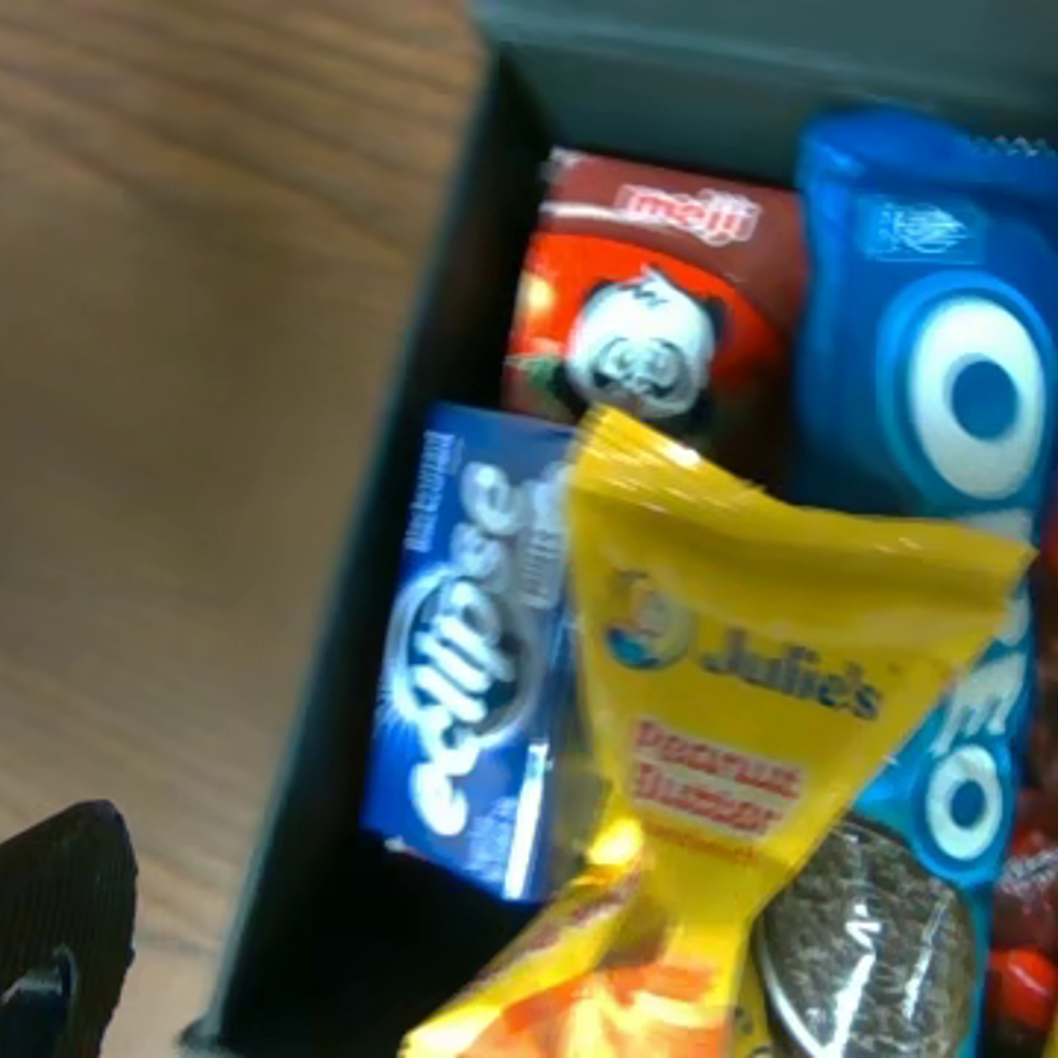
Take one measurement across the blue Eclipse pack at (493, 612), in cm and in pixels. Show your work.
True size ≈ 7.7 cm
Edges: (461, 878), (517, 414)
Size in pixels = sqrt((517 - 461)^2 + (878 - 414)^2) = 467 px
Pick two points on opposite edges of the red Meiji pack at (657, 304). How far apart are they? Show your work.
True size ≈ 5.2 cm
Edges: (525, 273), (791, 336)
Size in pixels = sqrt((791 - 525)^2 + (336 - 273)^2) = 273 px
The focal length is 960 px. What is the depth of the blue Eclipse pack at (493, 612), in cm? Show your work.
Distance = focal length * true size / size in pixels = 960 * 7.7 / 467 = 15.8 cm
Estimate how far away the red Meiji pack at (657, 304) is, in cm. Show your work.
Distance = focal length * true size / size in pixels = 960 * 5.2 / 273 = 18.3 cm
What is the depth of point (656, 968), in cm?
12.9
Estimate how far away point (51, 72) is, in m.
0.277
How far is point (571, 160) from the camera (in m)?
0.178
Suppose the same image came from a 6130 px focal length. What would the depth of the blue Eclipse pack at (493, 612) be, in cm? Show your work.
Distance = focal length * true size / size in pixels = 6130 * 7.7 / 467 = 101.1 cm
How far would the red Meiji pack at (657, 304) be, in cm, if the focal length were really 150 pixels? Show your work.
Distance = focal length * true size / size in pixels = 150 * 5.2 / 273 = 2.9 cm
